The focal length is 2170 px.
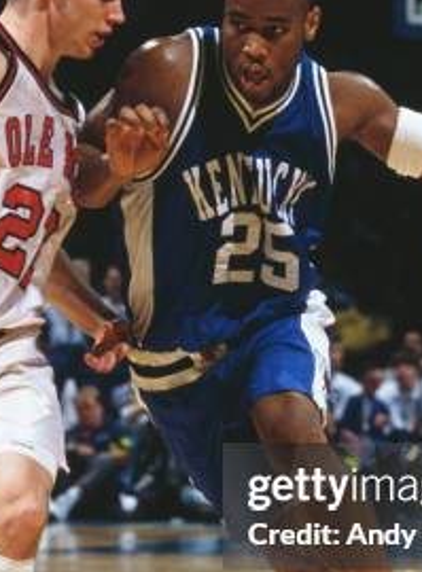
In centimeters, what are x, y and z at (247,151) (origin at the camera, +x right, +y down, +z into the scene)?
(9, -35, 561)

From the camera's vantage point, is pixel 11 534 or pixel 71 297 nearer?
pixel 11 534

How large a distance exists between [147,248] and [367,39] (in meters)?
17.8

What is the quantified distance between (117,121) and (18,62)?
274 millimetres

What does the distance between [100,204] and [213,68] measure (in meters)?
0.62

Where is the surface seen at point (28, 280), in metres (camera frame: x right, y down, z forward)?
(-0.42, -0.01, 5.00)

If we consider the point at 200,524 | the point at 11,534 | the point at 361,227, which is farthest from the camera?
the point at 361,227

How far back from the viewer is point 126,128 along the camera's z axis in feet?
16.5

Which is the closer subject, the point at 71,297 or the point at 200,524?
the point at 71,297

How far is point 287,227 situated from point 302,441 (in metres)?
0.61

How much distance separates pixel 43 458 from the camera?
4.77m

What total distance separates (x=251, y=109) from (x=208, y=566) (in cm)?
646

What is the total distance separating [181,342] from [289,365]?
0.33m

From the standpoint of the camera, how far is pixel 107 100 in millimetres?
5492

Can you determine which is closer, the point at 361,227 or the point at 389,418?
the point at 389,418

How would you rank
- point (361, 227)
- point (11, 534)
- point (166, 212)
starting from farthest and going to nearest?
1. point (361, 227)
2. point (166, 212)
3. point (11, 534)

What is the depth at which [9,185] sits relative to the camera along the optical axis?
492 cm

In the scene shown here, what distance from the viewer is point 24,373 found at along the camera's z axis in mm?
4933

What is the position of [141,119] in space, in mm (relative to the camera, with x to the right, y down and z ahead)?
(-163, -388, 5063)

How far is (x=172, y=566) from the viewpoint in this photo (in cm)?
1174

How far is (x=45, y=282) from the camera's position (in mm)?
5398

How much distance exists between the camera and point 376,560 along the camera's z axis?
5329mm

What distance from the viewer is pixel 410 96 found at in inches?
899
